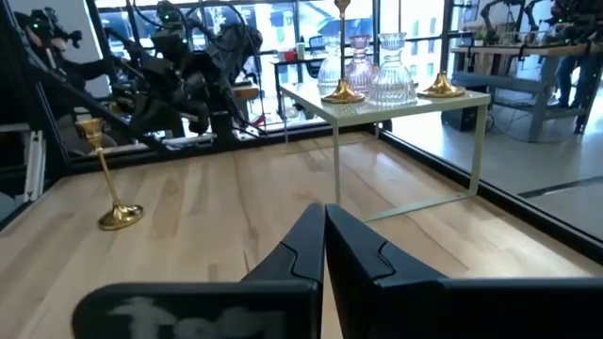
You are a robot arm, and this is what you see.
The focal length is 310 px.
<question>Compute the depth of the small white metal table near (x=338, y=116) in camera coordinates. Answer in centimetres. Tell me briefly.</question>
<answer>Maybe 37.6cm.</answer>
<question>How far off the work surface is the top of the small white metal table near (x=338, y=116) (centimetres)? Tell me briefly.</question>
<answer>Its top is 15.1cm up.</answer>
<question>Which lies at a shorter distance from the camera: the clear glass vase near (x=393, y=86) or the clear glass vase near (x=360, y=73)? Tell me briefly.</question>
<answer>the clear glass vase near (x=393, y=86)</answer>
